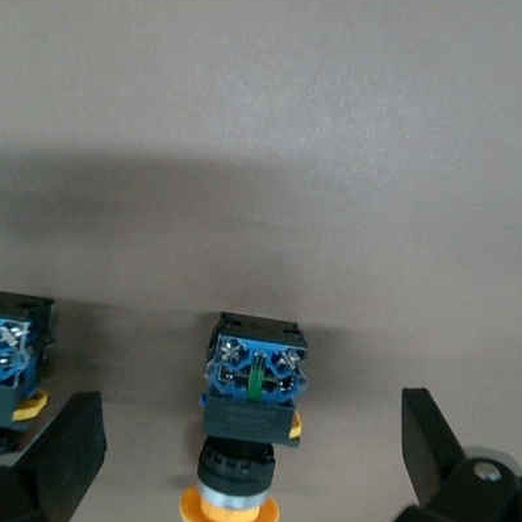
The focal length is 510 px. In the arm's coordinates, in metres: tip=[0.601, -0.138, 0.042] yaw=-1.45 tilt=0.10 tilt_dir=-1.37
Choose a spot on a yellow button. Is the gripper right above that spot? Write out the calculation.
Yellow button: at (250, 403)
Spot straight below the gripper: (249, 373)
Gap right in the picture ≈ 0.001 m
Gap up in the picture ≈ -0.011 m
Picture right, in the arm's axes = (cos(yaw), sin(yaw)) = (cos(-1.45), sin(-1.45)) = (0.121, -0.993)
Picture up, in the arm's axes = (-sin(yaw), cos(yaw)) = (0.993, 0.121)
Move = gap right × picture right + gap up × picture up = 0.001 × (0.121, -0.993) + (-0.011) × (0.993, 0.121) = (-0.011, -0.002) m
Goal = tip + move = (0.601, -0.138) + (-0.011, -0.002) = (0.590, -0.140) m
Distance to move = √((-0.011)² + (-0.002)²) = 0.011 m
Lined up (within 0.02 m)? 0.011 < 0.02, so yes
